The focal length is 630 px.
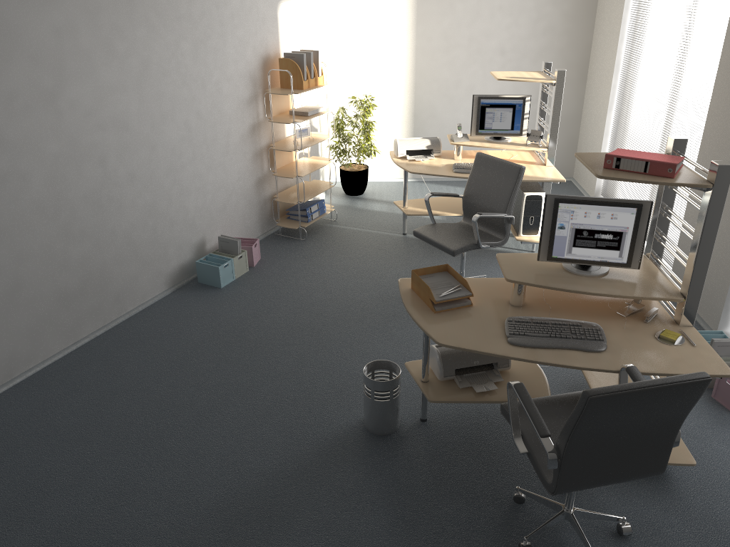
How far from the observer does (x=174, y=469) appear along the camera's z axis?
3.33 m

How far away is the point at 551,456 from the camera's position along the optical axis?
2.42 m

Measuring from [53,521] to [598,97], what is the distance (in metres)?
6.29

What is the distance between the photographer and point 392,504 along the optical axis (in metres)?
3.10

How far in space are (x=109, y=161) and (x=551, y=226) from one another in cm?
298

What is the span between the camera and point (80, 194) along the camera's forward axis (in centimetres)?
420

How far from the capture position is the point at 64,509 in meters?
3.09

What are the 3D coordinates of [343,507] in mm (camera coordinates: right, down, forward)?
(-106, 1143, 3084)

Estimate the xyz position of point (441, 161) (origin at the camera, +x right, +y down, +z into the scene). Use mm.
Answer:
(709, -1038, 5846)

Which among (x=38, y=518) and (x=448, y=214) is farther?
(x=448, y=214)

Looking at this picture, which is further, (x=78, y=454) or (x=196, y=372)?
(x=196, y=372)

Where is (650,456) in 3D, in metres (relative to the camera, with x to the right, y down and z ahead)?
(1.13, 0.73, 2.51)

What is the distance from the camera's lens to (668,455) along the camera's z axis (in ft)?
8.30

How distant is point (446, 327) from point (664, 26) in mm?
4146

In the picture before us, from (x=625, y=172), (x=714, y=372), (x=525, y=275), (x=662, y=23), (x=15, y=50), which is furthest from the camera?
(x=662, y=23)

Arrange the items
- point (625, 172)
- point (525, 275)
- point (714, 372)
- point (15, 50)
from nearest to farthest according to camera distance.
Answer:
point (714, 372), point (625, 172), point (525, 275), point (15, 50)

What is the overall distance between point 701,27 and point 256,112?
3653mm

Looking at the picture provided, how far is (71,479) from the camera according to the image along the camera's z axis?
129 inches

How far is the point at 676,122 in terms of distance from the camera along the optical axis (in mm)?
5175

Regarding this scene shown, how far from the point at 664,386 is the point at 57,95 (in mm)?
3717

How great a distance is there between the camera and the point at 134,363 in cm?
422

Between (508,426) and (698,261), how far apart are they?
53.1 inches
